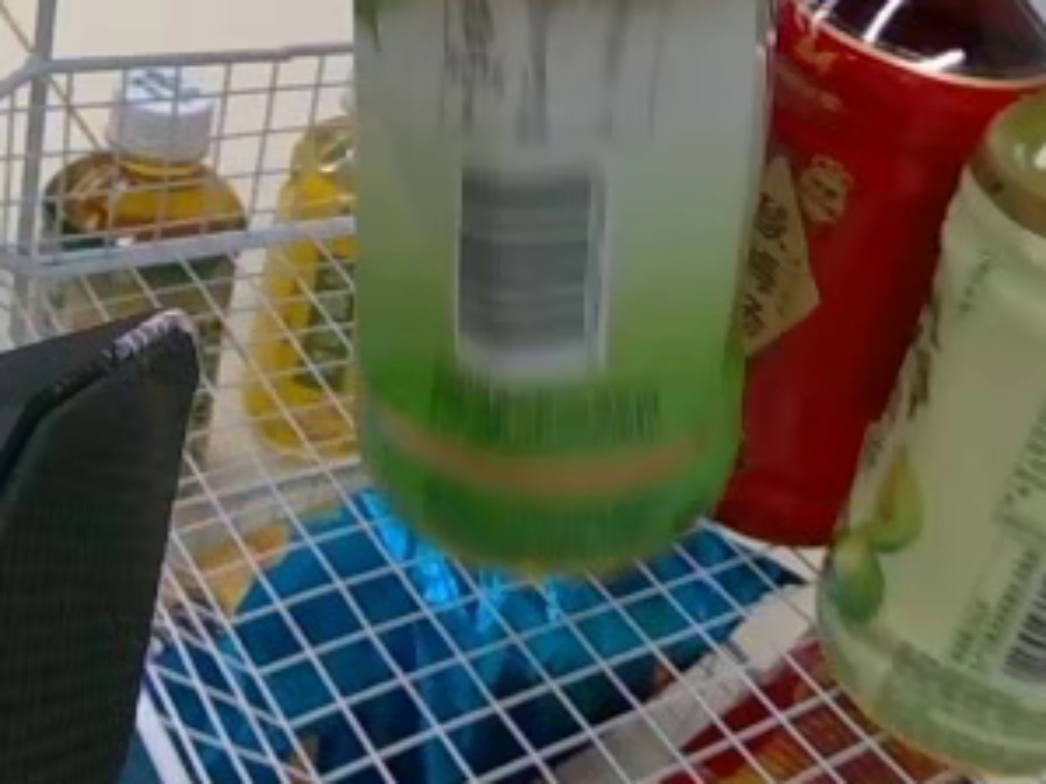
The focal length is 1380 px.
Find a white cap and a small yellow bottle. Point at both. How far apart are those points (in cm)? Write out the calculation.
White cap: pixel (162, 117), depth ≈ 40.5 cm
Small yellow bottle: pixel (288, 323), depth ≈ 44.9 cm
Gap in the image plane ≈ 7.0 cm
Depth gap = 44.9 - 40.5 = 4.4 cm
Total distance = √(gap in the image plane² + depth gap²) = √(7.0² + 4.4²) = 8.3 cm
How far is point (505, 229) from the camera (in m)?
0.187
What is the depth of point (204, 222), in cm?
41.9
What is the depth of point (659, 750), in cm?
36.3
